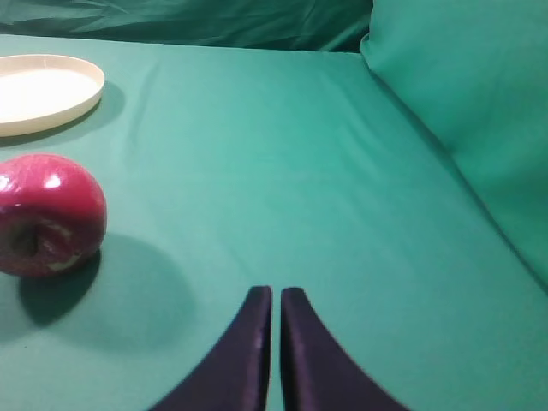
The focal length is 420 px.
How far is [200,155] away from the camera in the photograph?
416 millimetres

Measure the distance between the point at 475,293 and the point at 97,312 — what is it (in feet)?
0.828

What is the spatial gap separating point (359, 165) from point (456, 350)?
0.667ft

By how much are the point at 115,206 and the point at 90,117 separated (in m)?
0.165

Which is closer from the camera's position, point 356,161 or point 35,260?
point 35,260

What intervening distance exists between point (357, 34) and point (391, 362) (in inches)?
21.81

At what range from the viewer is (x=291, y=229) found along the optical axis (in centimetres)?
33.7

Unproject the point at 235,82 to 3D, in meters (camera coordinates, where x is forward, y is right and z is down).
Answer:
(0.562, -0.050, -0.154)

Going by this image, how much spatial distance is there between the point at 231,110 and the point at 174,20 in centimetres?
24.2

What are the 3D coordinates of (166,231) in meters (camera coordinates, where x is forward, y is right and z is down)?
(0.328, -0.082, 0.026)

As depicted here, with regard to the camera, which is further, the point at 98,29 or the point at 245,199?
the point at 98,29

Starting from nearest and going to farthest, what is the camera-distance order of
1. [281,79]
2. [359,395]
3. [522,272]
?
[359,395], [522,272], [281,79]

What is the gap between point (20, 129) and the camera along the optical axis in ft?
1.356

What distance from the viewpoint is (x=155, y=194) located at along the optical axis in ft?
1.189

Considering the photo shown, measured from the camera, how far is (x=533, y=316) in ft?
0.927

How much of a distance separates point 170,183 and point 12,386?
0.195 metres

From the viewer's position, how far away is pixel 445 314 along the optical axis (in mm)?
280

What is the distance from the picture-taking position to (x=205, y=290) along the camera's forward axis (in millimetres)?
284

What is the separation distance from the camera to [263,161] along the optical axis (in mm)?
415

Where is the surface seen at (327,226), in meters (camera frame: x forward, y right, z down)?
(0.343, 0.044, 0.023)

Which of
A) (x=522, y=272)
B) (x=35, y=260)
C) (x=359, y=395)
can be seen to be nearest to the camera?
(x=359, y=395)

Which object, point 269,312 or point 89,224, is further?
point 89,224

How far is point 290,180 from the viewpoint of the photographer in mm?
392
